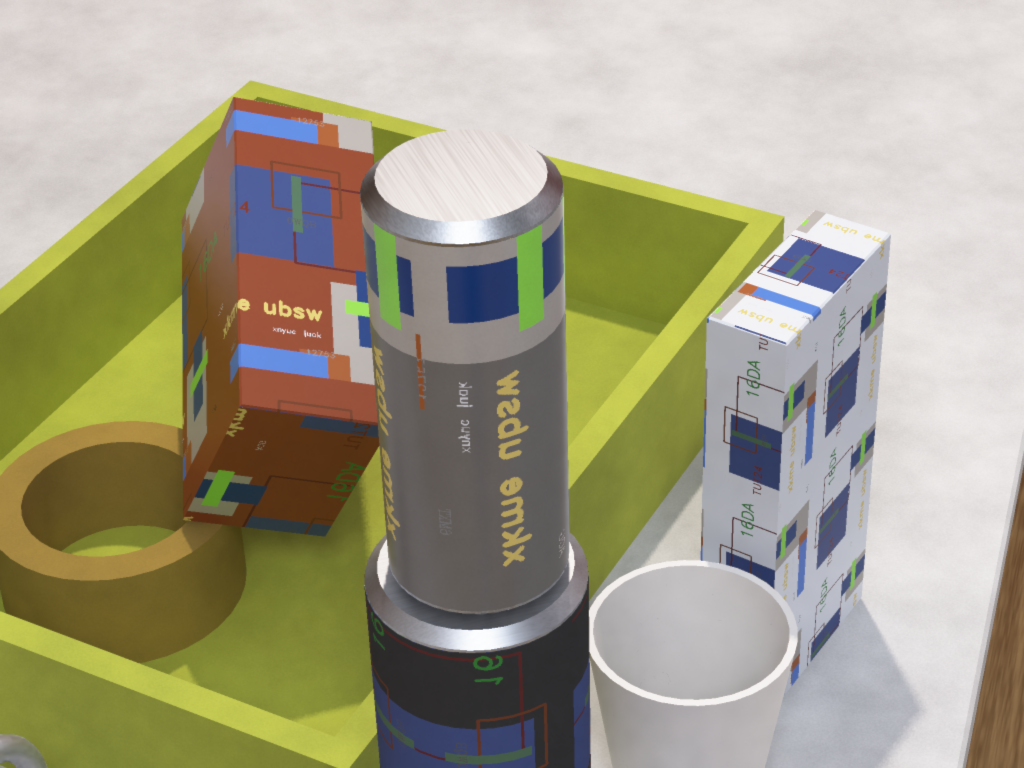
Operator: The box at (x=797, y=421) is how far from the camera?
Robot: 896mm
Operator: Give the 3D distance separating the can at (x=470, y=367) and the box at (x=797, y=421).
Robot: 292mm
Operator: Which of the can at (x=470, y=367) or the point at (x=557, y=110) is the shorter distance from the camera?
Robot: the can at (x=470, y=367)
Operator: Camera-wise, the point at (x=149, y=137) or the point at (x=4, y=486), which is closer?
Robot: the point at (x=4, y=486)
